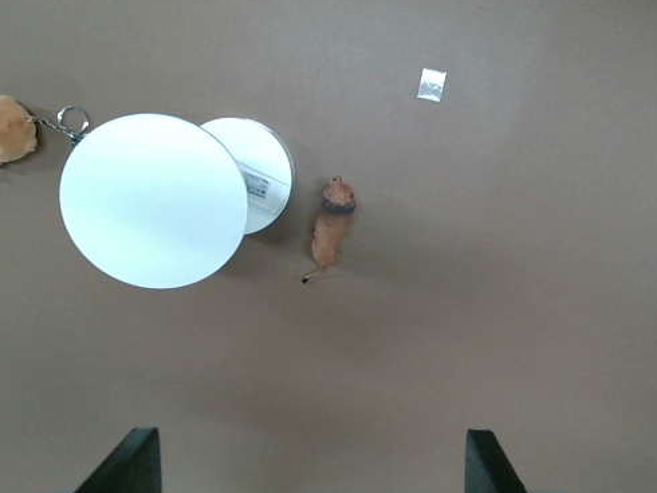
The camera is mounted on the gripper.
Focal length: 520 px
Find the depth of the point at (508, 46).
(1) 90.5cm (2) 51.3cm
2
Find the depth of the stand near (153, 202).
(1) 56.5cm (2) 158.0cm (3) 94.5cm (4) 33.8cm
4
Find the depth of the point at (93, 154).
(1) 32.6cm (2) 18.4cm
1
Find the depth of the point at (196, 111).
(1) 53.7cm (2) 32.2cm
1
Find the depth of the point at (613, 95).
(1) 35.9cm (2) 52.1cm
2
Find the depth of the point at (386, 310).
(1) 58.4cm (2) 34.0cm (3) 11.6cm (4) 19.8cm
1
